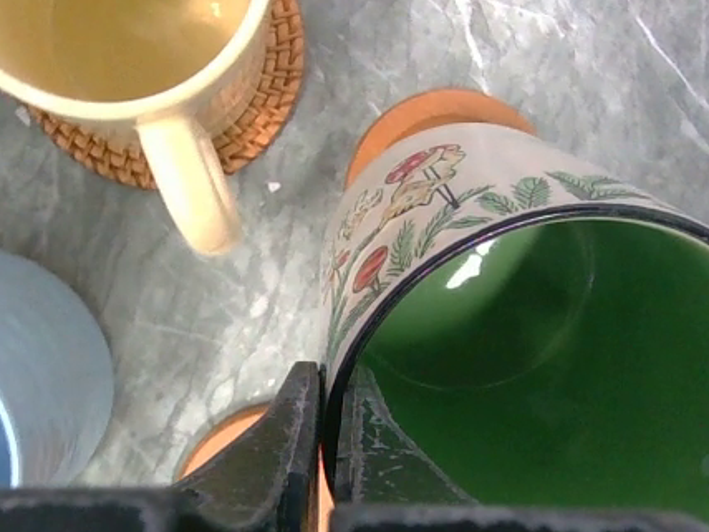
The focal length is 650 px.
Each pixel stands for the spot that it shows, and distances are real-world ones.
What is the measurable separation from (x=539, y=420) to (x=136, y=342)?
15.6 cm

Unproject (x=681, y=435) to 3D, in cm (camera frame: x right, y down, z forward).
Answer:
(8.3, 4.3, 16.0)

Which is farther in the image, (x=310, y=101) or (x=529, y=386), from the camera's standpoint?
(x=310, y=101)

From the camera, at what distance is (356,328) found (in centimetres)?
12.0

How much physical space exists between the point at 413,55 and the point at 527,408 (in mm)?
148

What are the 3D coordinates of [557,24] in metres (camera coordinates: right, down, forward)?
(0.085, -0.101, 0.274)

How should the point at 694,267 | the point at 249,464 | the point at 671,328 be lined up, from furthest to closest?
1. the point at 671,328
2. the point at 694,267
3. the point at 249,464

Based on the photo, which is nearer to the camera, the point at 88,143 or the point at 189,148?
the point at 189,148

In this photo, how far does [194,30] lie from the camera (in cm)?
23.8

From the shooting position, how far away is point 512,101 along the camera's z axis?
0.898 ft

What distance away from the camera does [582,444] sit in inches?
7.07

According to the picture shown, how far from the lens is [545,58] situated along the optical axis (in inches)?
10.81

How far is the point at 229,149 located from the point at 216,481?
188 millimetres

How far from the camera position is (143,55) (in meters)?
0.237

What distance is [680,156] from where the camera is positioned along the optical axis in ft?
0.948

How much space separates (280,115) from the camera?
0.253 m

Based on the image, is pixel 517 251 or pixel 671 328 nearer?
pixel 671 328

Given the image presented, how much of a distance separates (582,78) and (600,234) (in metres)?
0.117

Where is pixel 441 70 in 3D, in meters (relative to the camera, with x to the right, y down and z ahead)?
(0.035, -0.079, 0.268)

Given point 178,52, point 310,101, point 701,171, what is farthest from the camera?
point 701,171

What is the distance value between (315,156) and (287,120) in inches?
0.70

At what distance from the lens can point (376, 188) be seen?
180mm

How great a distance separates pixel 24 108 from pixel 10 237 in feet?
0.157
